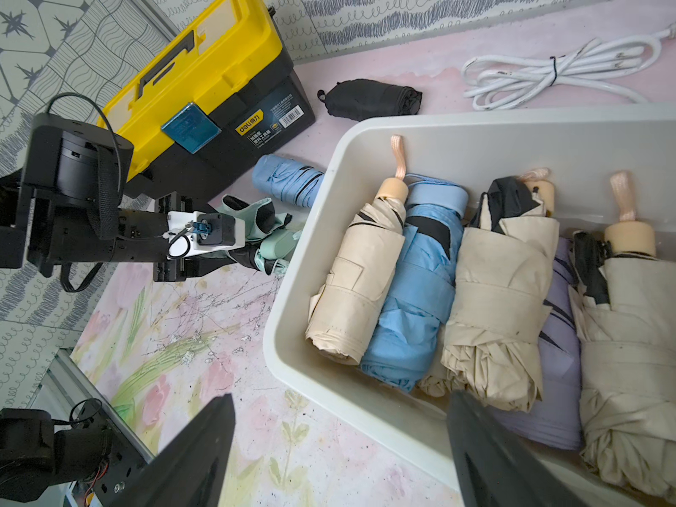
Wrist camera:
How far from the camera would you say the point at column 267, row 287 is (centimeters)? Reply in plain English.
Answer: The camera sees the point at column 267, row 287 at a depth of 42.9 cm.
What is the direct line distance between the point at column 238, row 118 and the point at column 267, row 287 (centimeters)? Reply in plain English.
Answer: The 3D distance between the point at column 238, row 118 and the point at column 267, row 287 comes to 25.9 cm.
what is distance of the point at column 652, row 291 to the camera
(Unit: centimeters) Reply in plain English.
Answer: Seen from the camera, the point at column 652, row 291 lies at a depth of 19.1 cm.
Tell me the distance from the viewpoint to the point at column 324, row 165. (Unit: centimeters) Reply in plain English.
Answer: The point at column 324, row 165 sits 46.5 cm from the camera.
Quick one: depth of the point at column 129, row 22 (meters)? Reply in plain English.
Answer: The point at column 129, row 22 appears at a camera distance of 0.633 m.
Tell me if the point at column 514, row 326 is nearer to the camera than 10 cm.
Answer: no
